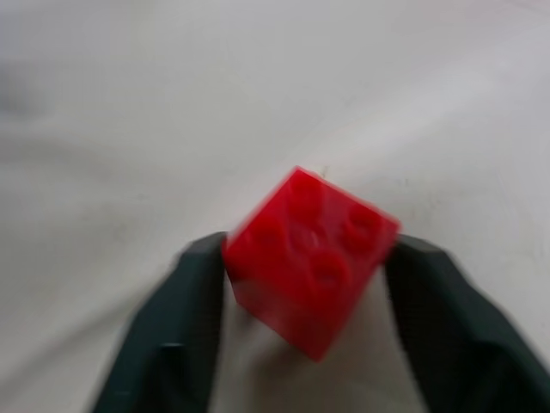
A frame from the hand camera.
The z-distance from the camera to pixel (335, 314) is 7.5 centimetres.
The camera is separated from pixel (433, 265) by 7.7 centimetres.
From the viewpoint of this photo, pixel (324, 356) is 9.4 centimetres away.
